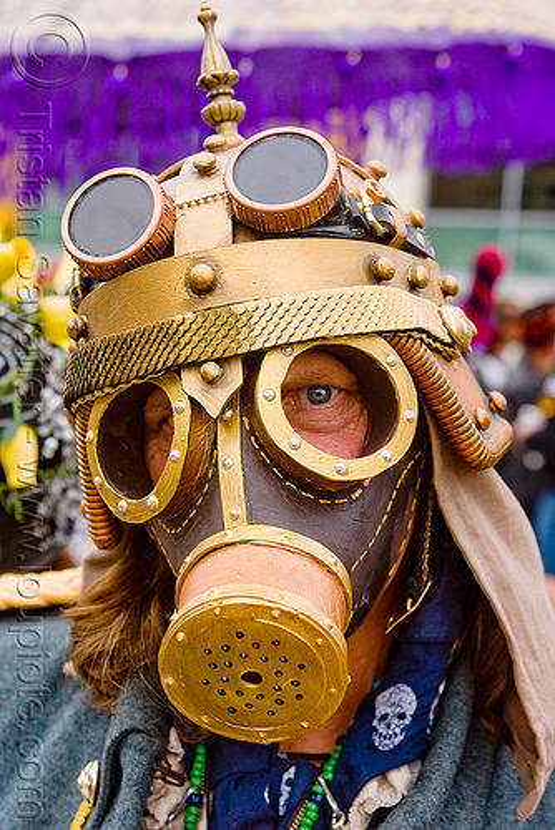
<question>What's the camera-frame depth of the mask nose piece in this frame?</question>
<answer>64.8 cm</answer>
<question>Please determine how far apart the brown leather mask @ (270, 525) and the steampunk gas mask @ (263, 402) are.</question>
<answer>6.9 cm</answer>
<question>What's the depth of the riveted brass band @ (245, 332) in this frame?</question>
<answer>68.5 cm</answer>
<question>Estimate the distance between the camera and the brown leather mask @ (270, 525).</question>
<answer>67.6 cm</answer>
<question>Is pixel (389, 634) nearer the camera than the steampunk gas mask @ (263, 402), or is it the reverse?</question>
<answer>the steampunk gas mask @ (263, 402)</answer>
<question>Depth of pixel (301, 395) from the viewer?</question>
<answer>72.9 cm</answer>
